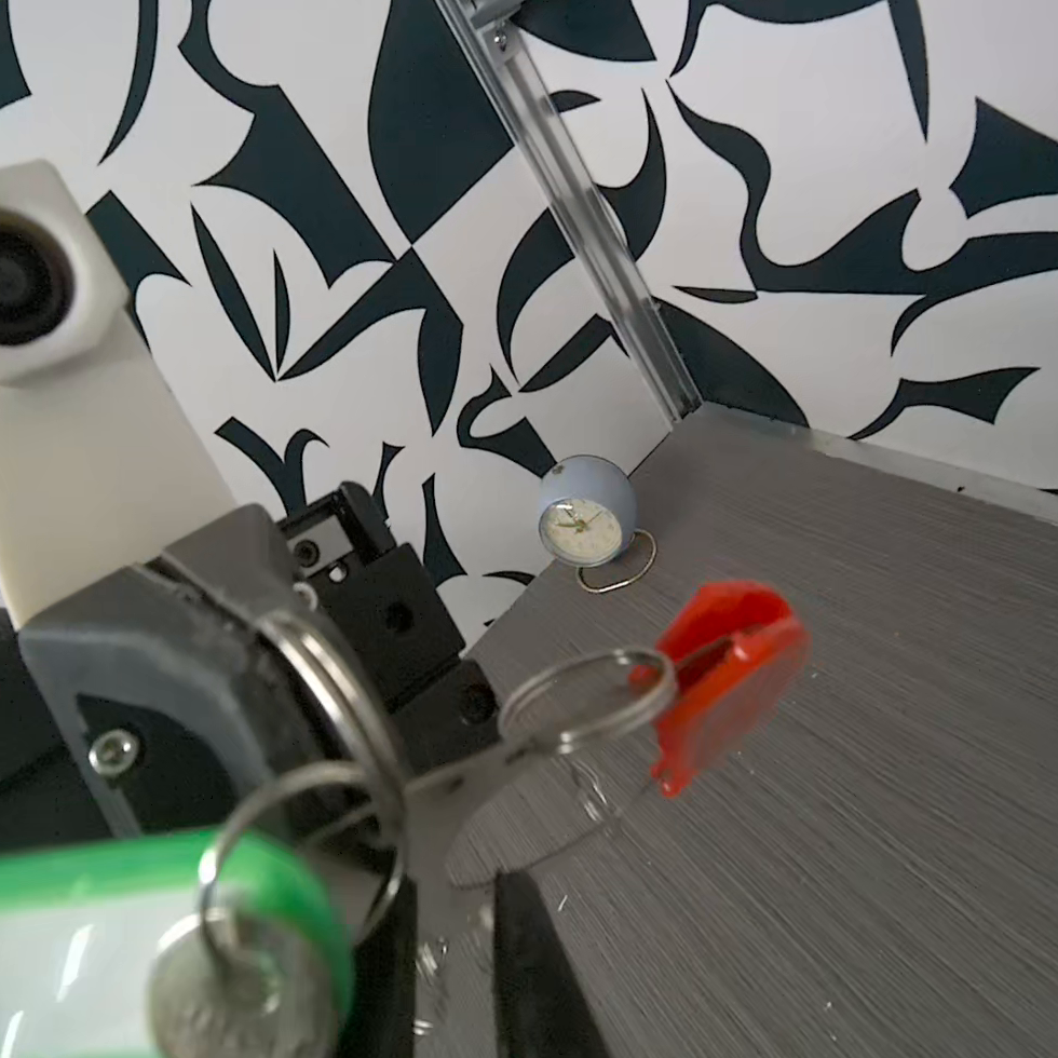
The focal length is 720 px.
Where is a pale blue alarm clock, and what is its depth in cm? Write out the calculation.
Position in the image: (584, 490)
Edge pixels: (543, 542), (635, 506)
Size in the image = sqrt((635 - 543)^2 + (542 - 506)^2) = 99 px
Physical size ≈ 8.4 cm
Distance = focal length * physical size / size in the image = 720 * 8.4 / 99 = 61.1 cm
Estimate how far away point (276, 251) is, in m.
0.59
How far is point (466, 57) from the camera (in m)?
0.62
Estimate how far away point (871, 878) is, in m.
0.38
